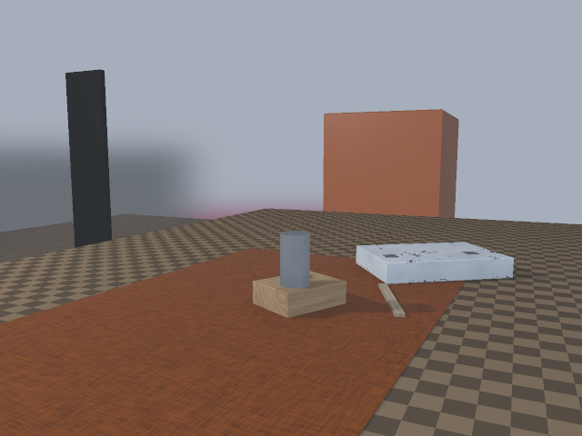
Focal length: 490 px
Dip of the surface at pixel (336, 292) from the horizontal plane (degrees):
90
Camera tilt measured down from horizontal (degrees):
7
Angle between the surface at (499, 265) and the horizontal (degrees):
90
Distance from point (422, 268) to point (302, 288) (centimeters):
19.8
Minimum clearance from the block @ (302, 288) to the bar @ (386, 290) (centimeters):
4.6
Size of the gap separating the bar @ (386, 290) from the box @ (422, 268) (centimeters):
0.8
